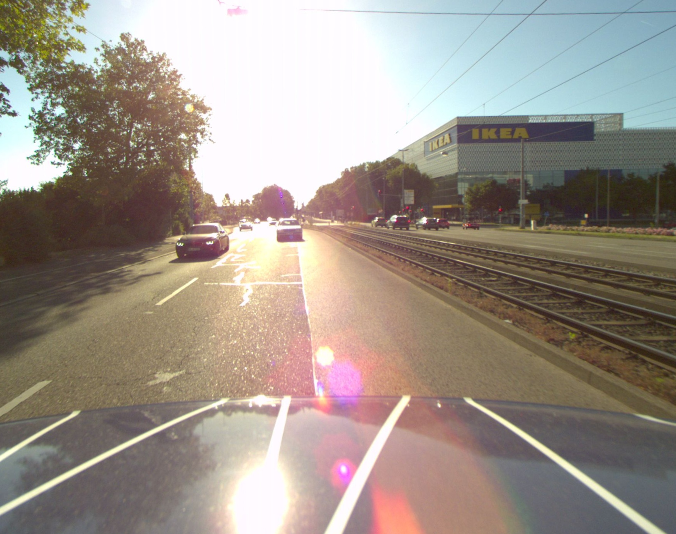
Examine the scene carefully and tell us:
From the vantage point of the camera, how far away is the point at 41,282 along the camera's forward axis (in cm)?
912

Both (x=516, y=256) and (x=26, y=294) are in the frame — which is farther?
(x=516, y=256)

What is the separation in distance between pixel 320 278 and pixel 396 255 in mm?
7810

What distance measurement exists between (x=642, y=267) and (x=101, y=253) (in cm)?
2232

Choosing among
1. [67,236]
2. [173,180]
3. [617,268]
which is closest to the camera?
[617,268]

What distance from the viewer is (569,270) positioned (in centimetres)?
1211

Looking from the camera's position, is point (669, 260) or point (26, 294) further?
point (669, 260)

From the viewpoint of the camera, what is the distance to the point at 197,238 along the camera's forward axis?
48.3ft

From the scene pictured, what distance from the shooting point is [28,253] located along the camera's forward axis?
11.7 m

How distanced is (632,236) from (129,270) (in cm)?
3369

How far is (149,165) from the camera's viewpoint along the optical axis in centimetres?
2200

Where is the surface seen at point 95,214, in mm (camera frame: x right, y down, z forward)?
(-17922, -3776, 23338)

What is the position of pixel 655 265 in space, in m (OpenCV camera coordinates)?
(10.07, -0.20, 13.15)

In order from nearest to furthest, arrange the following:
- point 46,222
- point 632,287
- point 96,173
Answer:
point 632,287 < point 46,222 < point 96,173

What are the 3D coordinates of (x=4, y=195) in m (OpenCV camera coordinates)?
(-13.18, -2.70, 11.86)

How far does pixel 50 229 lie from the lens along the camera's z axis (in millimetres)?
13423

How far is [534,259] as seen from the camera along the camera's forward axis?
1393 cm

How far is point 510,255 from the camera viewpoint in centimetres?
1522

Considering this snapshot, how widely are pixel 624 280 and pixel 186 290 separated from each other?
36.7 feet

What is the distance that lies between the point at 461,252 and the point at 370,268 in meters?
8.72

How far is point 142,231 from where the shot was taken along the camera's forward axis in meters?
23.3

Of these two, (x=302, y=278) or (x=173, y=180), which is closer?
(x=302, y=278)

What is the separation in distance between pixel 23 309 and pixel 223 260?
7455mm
